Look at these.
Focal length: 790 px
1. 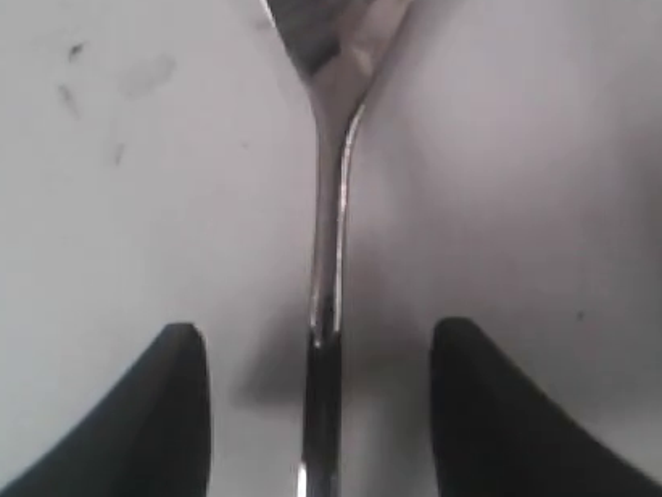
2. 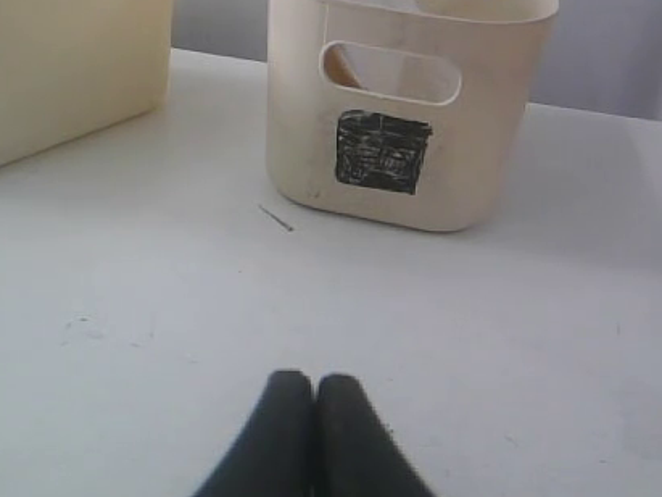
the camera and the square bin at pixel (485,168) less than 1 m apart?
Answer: yes
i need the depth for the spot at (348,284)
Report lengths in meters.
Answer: That's 0.480 m.
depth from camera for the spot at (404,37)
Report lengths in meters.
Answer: The depth is 0.445 m.
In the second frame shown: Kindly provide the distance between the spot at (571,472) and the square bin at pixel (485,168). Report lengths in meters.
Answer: It's about 0.203 m.
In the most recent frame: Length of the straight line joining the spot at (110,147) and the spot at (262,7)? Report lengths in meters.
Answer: 0.285 m or so.
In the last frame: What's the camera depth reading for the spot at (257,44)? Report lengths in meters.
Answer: 0.824 m, roughly.
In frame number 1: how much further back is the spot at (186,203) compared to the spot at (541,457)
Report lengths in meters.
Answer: Roughly 0.064 m.
